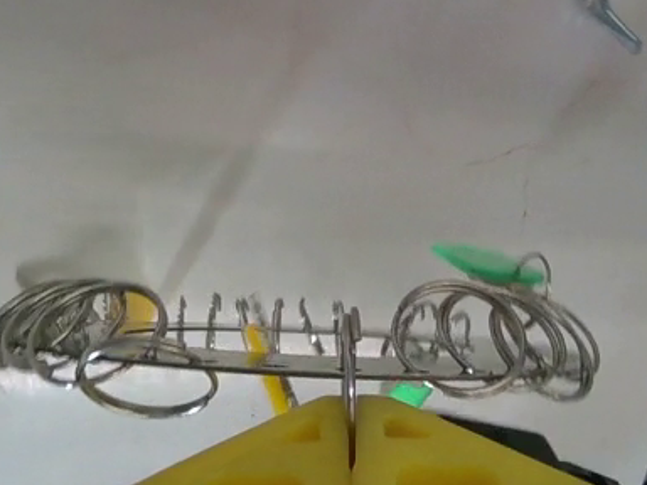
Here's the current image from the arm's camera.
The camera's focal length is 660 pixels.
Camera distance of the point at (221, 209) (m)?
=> 0.285m
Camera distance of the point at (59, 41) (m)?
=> 0.247m
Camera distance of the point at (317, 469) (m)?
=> 0.073m
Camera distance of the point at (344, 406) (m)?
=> 0.088m
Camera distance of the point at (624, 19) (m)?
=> 0.331m
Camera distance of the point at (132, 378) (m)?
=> 0.290m
